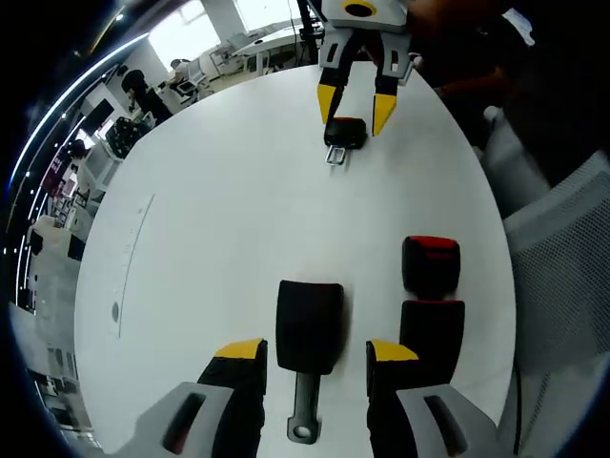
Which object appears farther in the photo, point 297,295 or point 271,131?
point 271,131

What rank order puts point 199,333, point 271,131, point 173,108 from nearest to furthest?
point 199,333 < point 271,131 < point 173,108

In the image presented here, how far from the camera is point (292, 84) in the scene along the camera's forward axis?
14.27 inches

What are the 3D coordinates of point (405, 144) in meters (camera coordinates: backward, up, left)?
(-0.225, 0.132, -0.120)

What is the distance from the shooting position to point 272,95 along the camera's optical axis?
354mm

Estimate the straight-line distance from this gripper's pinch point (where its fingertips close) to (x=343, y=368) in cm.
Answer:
6.4

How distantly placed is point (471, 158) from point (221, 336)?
381 millimetres

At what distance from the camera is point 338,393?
14.2 cm

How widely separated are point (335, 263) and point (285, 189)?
109mm

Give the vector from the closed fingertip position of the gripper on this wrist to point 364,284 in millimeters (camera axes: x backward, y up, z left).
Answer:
(-59, 22, -41)

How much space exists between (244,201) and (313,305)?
0.162 meters

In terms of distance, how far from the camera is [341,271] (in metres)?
0.183

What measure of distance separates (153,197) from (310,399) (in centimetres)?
43.7

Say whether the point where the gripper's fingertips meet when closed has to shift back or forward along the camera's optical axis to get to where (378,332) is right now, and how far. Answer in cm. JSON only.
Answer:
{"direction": "forward", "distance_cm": 4.0}

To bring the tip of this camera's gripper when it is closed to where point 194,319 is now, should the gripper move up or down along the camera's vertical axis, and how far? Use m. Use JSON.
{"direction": "down", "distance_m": 0.029}

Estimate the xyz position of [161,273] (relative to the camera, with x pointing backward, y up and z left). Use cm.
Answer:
(-23.2, -4.2, 22.4)

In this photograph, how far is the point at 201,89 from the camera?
7.244 ft

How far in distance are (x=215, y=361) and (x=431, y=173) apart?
26.4 cm

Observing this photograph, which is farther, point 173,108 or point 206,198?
point 173,108

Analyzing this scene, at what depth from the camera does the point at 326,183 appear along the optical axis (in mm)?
223

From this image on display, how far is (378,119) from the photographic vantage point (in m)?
0.170

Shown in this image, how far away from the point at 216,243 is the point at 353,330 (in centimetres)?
18.1

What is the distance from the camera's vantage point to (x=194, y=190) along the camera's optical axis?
27.6cm

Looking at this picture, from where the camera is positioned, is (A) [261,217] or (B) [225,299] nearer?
(B) [225,299]

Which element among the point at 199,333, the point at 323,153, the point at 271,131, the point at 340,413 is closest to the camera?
the point at 340,413

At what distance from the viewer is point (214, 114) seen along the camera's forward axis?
15.17 inches

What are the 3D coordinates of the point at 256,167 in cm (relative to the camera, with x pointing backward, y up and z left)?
(-25.9, 10.7, 8.0)
